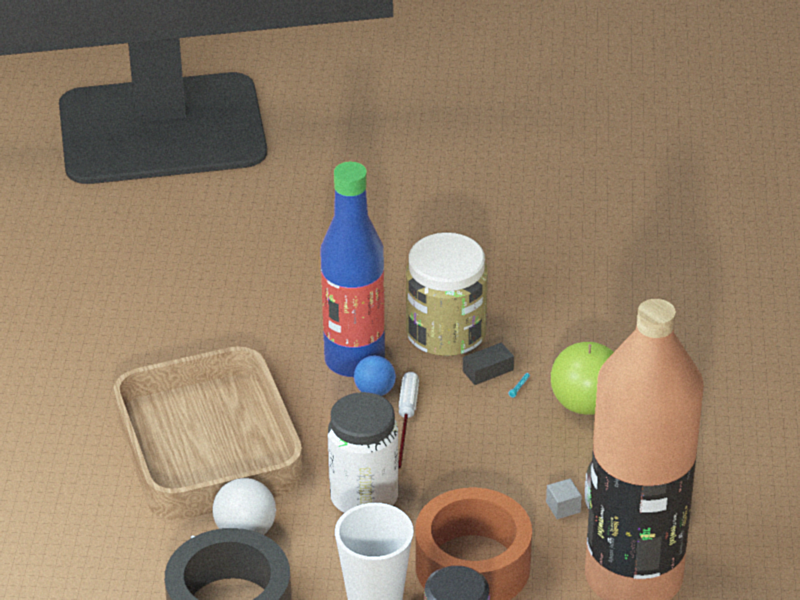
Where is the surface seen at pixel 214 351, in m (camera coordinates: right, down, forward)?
(-0.179, 0.050, 2.307)

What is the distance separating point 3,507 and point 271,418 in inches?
10.56

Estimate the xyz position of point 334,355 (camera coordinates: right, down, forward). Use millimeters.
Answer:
(-64, 54, 2321)

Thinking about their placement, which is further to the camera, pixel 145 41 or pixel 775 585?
pixel 145 41

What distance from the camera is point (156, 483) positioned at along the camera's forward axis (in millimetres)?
2218

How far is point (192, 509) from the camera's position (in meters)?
2.183

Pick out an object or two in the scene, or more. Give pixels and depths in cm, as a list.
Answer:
- bottle [643, 462]: 198.3 cm
- screwdriver [407, 405]: 227.9 cm

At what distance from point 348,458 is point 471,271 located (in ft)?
0.853

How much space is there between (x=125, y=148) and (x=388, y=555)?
741 millimetres

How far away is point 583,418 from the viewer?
2285 millimetres

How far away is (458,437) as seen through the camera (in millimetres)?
2266

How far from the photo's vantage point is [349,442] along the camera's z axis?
2.125 meters

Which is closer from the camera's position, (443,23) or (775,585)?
(775,585)

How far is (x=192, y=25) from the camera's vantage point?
100.28 inches

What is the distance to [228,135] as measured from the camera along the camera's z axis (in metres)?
2.611

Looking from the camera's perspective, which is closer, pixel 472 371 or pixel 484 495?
pixel 484 495

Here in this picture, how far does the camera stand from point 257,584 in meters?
2.125

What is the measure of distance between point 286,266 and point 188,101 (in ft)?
0.981
